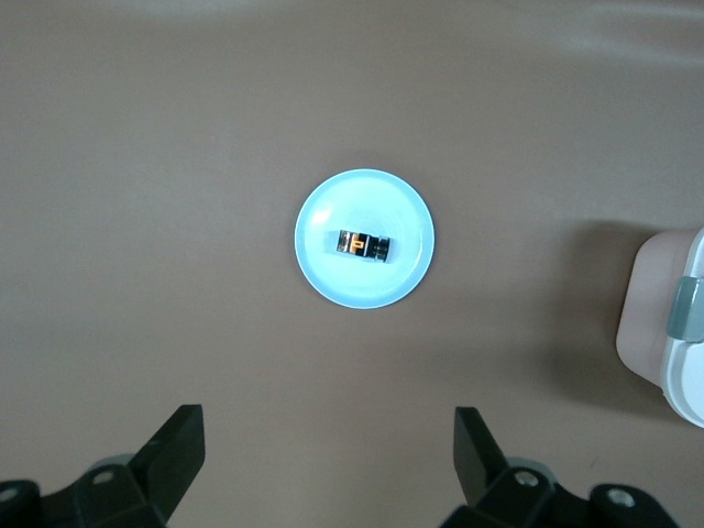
The camera sees the spot at pixel (516, 307) at a depth of 0.586 m.
The camera sees the spot at pixel (176, 157) at a depth of 0.583 m.
The camera sees the spot at pixel (259, 323) at a depth of 0.595 m.
The camera sees the spot at pixel (84, 426) at a depth of 0.608 m.
The camera sees the spot at pixel (629, 494) at a depth of 0.095 m.
The camera sees the spot at pixel (108, 189) at a depth of 0.588 m.
Measured from the camera, the spot at pixel (648, 392) is 0.589 m away.
